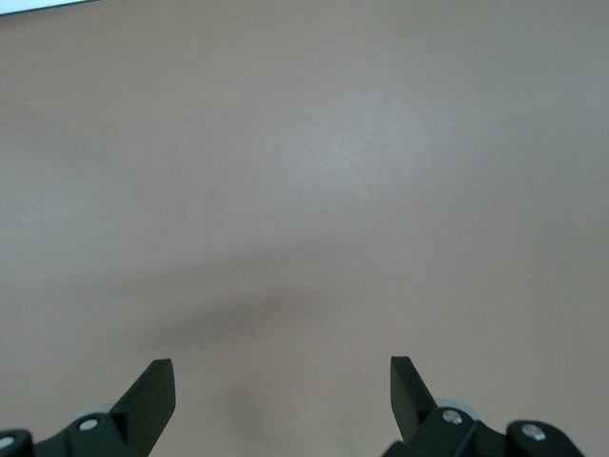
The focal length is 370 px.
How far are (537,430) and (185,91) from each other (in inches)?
26.13

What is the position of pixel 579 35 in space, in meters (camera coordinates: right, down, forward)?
(0.451, -0.322, 0.606)

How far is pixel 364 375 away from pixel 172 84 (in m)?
0.617

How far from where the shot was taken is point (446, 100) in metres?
0.622

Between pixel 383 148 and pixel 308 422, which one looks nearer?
pixel 383 148

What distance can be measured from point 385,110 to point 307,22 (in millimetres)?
197

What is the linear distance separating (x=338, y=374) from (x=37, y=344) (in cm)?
56.1

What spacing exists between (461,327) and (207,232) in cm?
48.5

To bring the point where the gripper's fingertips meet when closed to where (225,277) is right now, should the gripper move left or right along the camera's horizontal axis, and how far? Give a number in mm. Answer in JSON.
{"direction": "left", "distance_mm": 135}

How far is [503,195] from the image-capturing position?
637 mm

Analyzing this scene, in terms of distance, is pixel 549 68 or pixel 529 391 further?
pixel 529 391

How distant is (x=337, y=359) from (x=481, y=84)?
0.542 metres

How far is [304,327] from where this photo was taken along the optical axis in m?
0.669

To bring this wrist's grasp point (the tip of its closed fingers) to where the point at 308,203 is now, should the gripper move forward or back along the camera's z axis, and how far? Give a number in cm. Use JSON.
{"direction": "forward", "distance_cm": 48.4}

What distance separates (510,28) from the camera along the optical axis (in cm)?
60.7

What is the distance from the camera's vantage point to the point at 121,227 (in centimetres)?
65.5

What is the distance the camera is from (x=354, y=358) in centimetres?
67.0

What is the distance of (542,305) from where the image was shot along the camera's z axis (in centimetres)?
65.3

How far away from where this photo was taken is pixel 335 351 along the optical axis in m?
0.670

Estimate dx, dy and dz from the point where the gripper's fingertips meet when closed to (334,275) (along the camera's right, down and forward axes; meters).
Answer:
(0.060, 0.022, 0.496)

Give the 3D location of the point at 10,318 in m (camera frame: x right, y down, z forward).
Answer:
(-0.547, 0.164, 0.674)

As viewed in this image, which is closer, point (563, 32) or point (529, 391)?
point (563, 32)

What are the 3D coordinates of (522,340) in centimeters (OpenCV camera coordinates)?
(39.0, 19.9, 66.0)

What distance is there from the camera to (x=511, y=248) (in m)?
0.646

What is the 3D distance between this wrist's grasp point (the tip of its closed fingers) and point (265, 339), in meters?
0.531
